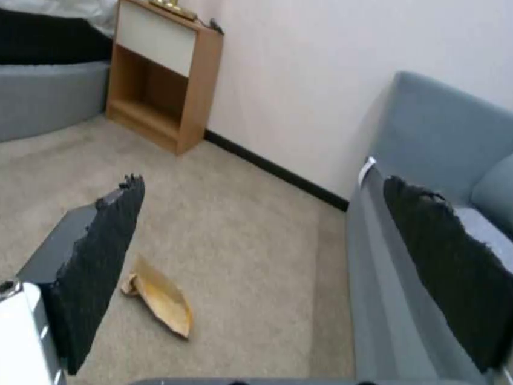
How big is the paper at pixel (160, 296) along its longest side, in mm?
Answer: around 162 mm
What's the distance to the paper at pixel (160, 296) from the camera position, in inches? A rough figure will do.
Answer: around 26 in
